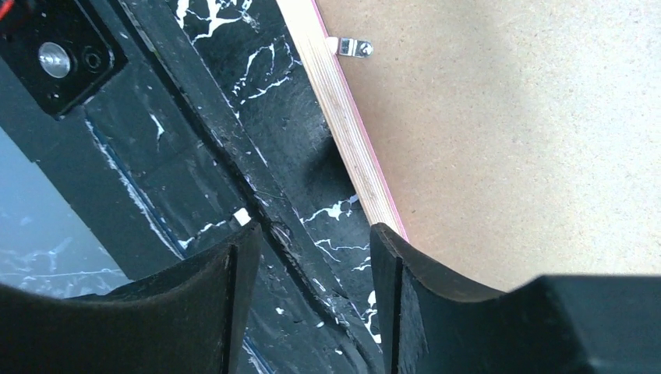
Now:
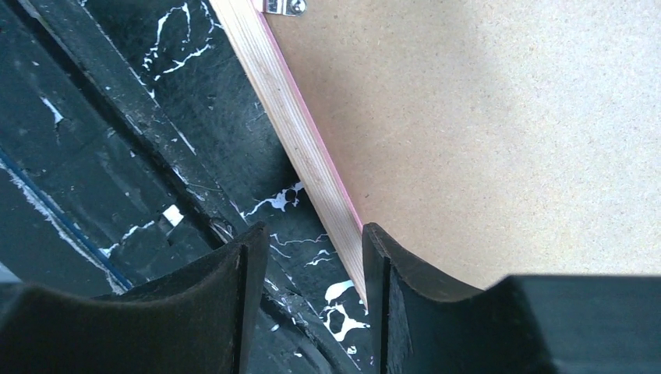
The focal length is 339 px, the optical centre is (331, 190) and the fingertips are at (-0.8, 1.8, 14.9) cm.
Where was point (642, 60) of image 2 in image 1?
out of view
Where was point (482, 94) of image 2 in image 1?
[523, 128]
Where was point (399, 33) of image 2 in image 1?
[451, 73]
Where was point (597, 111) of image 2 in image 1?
[634, 147]
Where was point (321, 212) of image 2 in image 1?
[371, 223]
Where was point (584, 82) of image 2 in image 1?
[621, 121]
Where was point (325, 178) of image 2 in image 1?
[378, 194]
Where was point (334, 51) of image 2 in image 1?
[393, 86]
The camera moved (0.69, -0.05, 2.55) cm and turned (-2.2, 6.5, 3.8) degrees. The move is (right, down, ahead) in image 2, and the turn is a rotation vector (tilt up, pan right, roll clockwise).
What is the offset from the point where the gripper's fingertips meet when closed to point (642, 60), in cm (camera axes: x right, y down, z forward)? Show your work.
Match in image 1: out of view, so can't triangulate
Estimated depth ≈ 13.6 cm
Right of the camera ≈ 12.7 cm
Down from the camera ≈ -5.3 cm
Offset = (right, down, depth) − fingertips = (12.7, -5.3, 13.6) − (-0.8, 1.8, 14.9) = (13.5, -7.1, -1.3) cm
Between the fingers? no
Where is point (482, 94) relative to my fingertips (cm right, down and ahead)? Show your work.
Match in image 1: (523, 128)
Lens distortion: small
Corrected for the turn = (523, 128) rotated by (2.2, -6.5, -3.8) degrees = (472, 107)
Shift in y = 107 − 94 = 13 px
Pixels from centre = 107 − 190 = -83 px
Depth = (focal length × move down − pixels from centre × move ahead) ÷ shift = (339 × (-0.05) − (-83) × 2.55) ÷ 13 = (-16.95 − (-211.65)) ÷ 13 = 194.7 ÷ 13 = 15.0 cm
Right of the camera = (x − centre x) × depth ÷ focal length = (482 − 331) × 15.0 ÷ 339 = 6.7 cm
Down from the camera = (y − centre y) × depth ÷ focal length = (94 − 190) × 15.0 ÷ 339 = -4.2 cm
Offset = (right, down, depth) − fingertips = (6.7, -4.2, 15.0) − (-0.8, 1.8, 14.9) = (7.5, -6.0, 0.1) cm
Between the fingers? no
